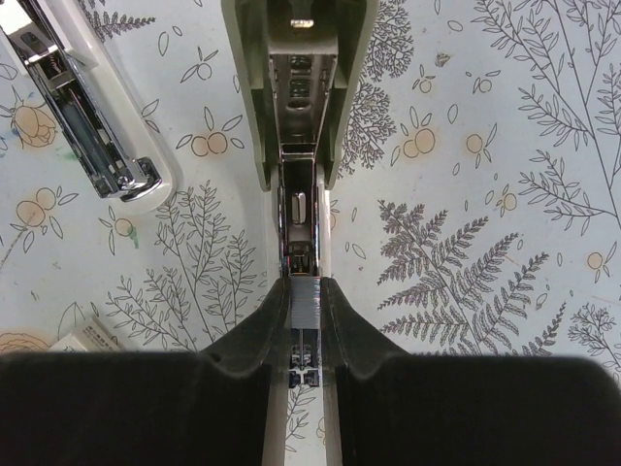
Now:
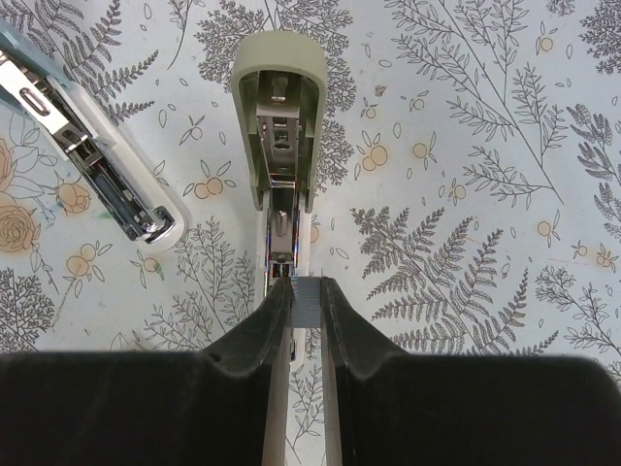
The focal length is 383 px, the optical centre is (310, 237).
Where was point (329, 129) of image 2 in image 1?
[371, 97]
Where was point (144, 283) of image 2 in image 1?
[112, 249]
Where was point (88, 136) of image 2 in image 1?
[59, 48]
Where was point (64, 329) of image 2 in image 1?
[6, 288]
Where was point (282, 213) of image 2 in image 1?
[299, 193]
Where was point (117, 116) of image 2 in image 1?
[104, 29]
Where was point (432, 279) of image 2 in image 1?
[456, 297]
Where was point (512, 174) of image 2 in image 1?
[575, 191]
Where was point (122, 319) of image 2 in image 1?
[80, 287]
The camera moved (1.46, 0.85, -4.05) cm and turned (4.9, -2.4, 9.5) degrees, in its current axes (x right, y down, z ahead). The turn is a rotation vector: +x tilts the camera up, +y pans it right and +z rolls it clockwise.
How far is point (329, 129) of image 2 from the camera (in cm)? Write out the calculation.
Same point in image 1: (371, 97)
Lens distortion: small
Corrected for the turn = (371, 97) rotated by (-4.9, 2.4, -9.5) degrees = (365, 123)
Shift in x = 365 − 329 = 36 px
Pixels from centre = 365 − 310 = 55 px
Depth = (focal length × move right − pixels from centre × move ahead) ÷ shift = (383 × 1.46 − 55 × (-4.05)) ÷ 36 = (559.18 − (-222.75)) ÷ 36 = 781.93 ÷ 36 = 21.7 cm
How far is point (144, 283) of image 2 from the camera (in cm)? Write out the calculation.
Same point in image 1: (112, 249)
Lens distortion: small
Corrected for the turn = (112, 249) rotated by (-4.9, 2.4, -9.5) degrees = (137, 312)
Shift in y = 312 − 283 = 29 px
Pixels from centre = 312 − 237 = 75 px
Depth = (focal length × move down − pixels from centre × move ahead) ÷ shift = (383 × 0.85 − 75 × (-4.05)) ÷ 29 = (325.55 − (-303.75)) ÷ 29 = 629.3 ÷ 29 = 21.7 cm
